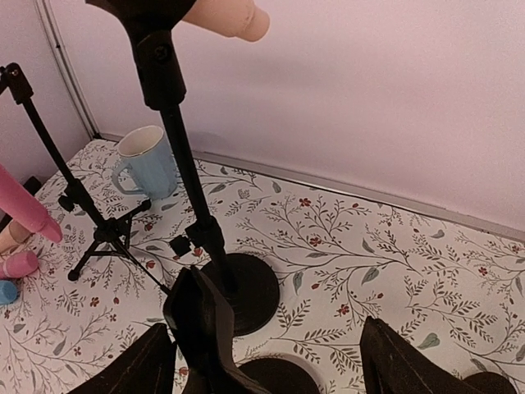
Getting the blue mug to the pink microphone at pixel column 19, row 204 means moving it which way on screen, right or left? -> left
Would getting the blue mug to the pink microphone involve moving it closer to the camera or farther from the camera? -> closer
